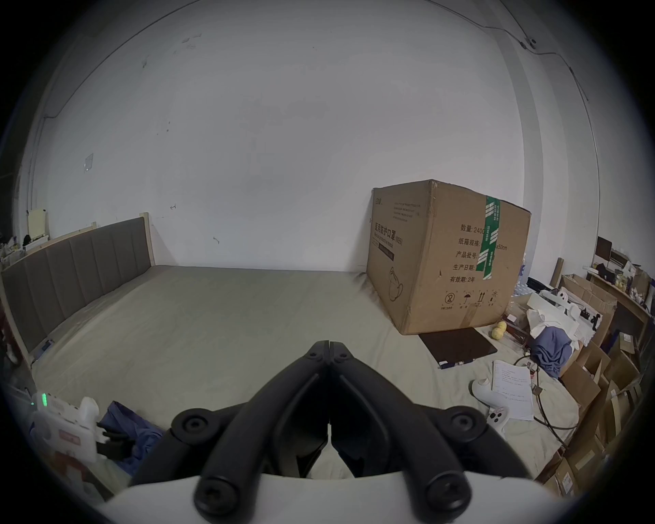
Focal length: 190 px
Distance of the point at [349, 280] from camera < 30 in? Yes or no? No
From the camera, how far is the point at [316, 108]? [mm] 860 mm
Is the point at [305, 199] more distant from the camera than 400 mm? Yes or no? Yes
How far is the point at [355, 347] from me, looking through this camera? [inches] 21.0 in
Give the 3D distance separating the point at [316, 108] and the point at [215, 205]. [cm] 80.6 cm
